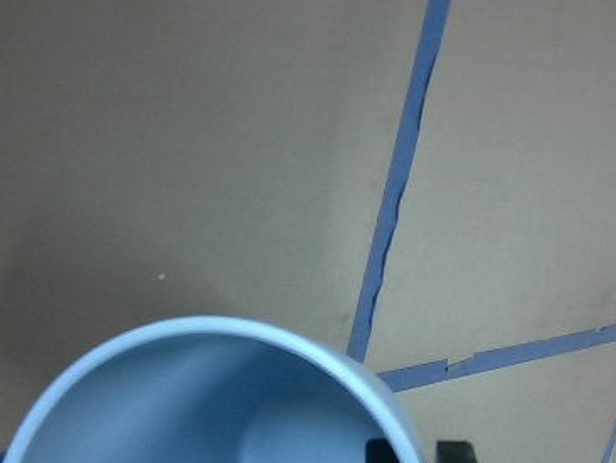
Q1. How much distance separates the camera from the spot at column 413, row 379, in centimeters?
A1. 29

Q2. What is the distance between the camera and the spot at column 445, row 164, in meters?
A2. 0.26

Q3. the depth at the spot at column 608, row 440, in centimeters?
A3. 44

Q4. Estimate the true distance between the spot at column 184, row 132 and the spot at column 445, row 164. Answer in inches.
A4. 4

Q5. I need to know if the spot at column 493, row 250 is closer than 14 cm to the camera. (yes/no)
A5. no

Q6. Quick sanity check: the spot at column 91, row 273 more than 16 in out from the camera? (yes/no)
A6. no

